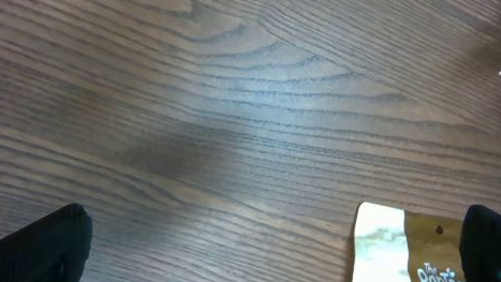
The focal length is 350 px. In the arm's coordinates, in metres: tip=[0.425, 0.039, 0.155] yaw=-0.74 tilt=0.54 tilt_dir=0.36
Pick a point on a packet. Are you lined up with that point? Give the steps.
Packet: at (407, 261)
Spot straight below the gripper: (210, 151)
Error right in the image ≈ 0.152 m
Error up in the image ≈ -0.087 m
Image right, in the arm's axes = (cos(yaw), sin(yaw)) = (cos(-0.74), sin(-0.74)) = (0.738, -0.674)
Image up, in the arm's axes = (-sin(yaw), cos(yaw)) = (0.674, 0.738)
Move = error right · image right + error up · image up = 0.152 · (0.738, -0.674) + (-0.087) · (0.674, 0.738) = (0.054, -0.167) m
New position = tip + move = (0.425, 0.039) + (0.054, -0.167) = (0.479, -0.128) m
Distance to move = √(0.054² + (-0.167)²) = 0.176 m
Lined up (within 0.02 m)? 0.176 ≥ 0.02, so no
